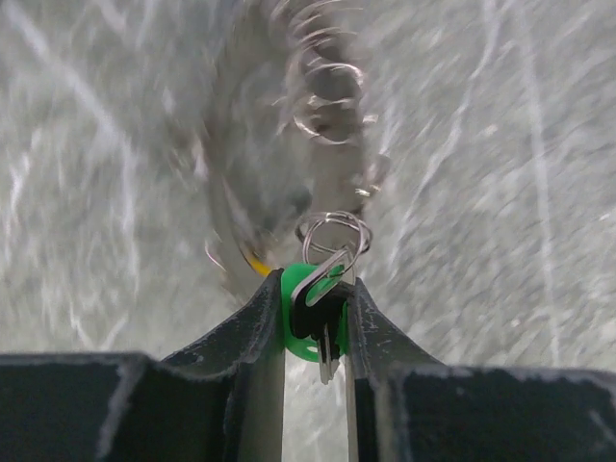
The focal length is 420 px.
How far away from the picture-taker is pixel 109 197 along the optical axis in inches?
9.20

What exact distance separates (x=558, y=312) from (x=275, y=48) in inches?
10.04

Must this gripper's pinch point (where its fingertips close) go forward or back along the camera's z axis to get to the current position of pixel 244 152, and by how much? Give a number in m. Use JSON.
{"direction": "forward", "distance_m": 0.092}

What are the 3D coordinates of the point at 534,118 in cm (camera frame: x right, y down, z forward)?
(15.0, -7.4, 26.2)

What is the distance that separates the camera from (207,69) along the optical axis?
234 millimetres

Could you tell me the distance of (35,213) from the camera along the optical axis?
9.04 inches

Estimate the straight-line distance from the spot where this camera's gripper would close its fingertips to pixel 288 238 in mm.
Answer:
101

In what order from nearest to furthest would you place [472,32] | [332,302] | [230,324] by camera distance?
[230,324], [332,302], [472,32]

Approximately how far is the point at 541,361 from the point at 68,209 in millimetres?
314

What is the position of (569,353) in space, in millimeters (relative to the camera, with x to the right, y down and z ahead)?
(187, 88, 282)

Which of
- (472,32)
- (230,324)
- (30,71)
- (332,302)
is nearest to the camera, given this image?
(230,324)

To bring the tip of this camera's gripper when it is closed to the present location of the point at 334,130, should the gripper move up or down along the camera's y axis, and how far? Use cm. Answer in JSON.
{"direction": "up", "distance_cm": 7.7}

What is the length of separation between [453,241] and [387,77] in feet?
0.362

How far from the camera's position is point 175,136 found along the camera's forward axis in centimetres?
23.5

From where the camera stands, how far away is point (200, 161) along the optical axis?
0.781 ft

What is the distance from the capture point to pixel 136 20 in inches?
8.95

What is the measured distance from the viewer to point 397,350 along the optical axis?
0.264 feet

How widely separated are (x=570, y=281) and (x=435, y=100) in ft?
0.520

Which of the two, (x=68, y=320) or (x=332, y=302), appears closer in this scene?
(x=332, y=302)

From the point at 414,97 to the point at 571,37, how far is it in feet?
0.390

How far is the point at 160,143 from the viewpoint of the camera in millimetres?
235

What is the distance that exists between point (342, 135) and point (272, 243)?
75mm

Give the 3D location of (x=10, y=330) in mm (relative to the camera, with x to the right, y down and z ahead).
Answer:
(-160, 54, 233)

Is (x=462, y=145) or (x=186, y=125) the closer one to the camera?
(x=186, y=125)

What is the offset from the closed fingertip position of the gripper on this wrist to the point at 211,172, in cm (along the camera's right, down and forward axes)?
(-5.9, -5.1, 9.0)

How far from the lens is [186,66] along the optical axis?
9.16 inches

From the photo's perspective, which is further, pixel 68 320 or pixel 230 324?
pixel 68 320
